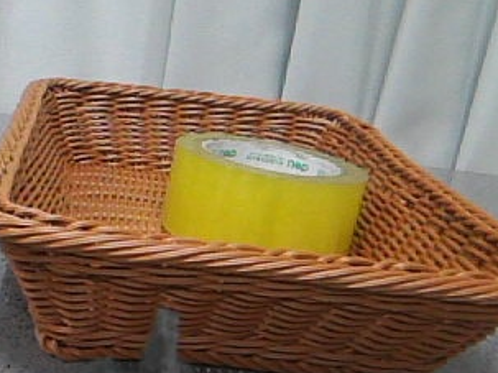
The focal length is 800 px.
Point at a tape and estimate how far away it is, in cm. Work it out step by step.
Location: (237, 189)
Edges: (169, 180), (361, 206)
Size in the image = sqrt((361 - 169)**2 + (206 - 180)**2) = 194 px
Physical size ~ 10.6 cm
Depth = focal length * physical size / size in the image = 800 * 10.6 / 194 = 43.7 cm
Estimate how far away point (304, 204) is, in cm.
41.6
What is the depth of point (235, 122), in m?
0.607
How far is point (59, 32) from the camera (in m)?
0.757
